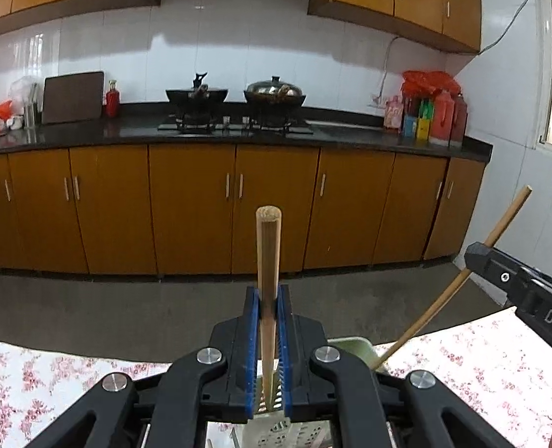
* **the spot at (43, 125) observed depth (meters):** 1.33
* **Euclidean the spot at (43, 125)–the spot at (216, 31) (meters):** 1.15
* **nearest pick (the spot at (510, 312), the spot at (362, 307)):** spot at (510, 312)
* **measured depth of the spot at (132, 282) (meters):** 1.43
